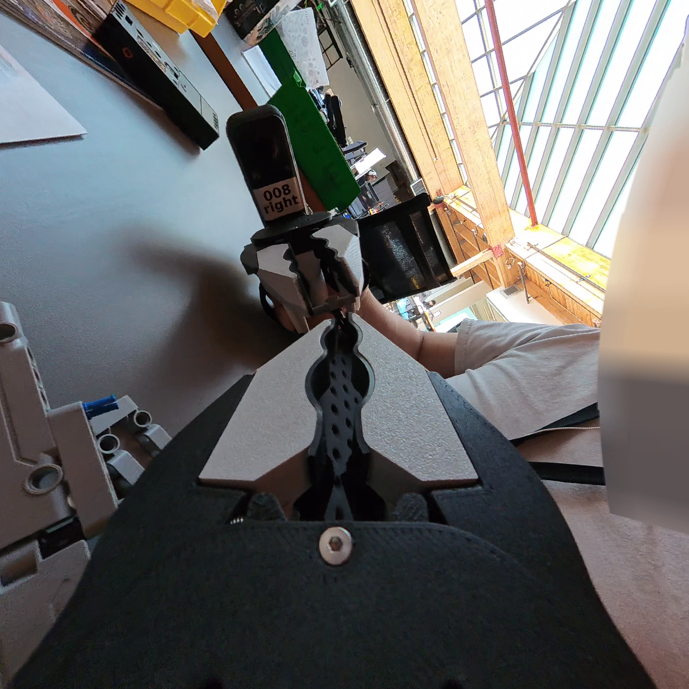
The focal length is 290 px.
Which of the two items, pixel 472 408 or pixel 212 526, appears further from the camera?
pixel 472 408

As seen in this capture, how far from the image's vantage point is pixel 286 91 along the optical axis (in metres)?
0.63

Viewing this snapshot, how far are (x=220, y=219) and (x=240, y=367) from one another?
0.546ft

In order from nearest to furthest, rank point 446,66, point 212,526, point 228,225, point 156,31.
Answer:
point 212,526, point 228,225, point 156,31, point 446,66

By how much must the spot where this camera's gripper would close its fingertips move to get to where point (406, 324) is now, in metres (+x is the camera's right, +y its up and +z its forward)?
(0.100, 0.018, 0.308)

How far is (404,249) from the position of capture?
1024mm

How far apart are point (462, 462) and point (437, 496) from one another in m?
0.01

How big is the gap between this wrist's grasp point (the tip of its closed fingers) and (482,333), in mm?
331

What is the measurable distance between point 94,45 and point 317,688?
394 mm

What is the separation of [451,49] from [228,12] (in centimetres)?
586.8

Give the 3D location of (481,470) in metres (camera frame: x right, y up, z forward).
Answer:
(0.031, -0.029, 0.066)

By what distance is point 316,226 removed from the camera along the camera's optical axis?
9.33 inches

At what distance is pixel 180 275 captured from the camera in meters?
0.20

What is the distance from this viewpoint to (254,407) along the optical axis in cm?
8.3

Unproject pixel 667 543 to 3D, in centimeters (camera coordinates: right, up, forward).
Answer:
(20.4, -12.5, 18.3)

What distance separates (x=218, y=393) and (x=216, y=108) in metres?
0.48

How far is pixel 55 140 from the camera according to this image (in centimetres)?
16.0

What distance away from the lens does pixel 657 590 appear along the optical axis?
0.557 feet

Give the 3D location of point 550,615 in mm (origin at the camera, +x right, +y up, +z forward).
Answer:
(30, -40, 42)

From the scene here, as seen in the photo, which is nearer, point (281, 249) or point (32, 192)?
point (32, 192)

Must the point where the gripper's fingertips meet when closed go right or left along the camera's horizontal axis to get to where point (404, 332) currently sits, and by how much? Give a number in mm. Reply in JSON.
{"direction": "right", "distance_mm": 93}

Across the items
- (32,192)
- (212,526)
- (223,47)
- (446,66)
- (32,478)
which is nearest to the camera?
(212,526)

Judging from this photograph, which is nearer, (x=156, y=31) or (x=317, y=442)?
(x=317, y=442)

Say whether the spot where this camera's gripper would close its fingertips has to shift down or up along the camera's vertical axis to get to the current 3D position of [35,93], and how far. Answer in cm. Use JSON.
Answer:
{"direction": "up", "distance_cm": 12.5}

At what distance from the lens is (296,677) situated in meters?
0.04

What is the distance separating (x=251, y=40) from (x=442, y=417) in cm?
143.3

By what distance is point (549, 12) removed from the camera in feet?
15.06
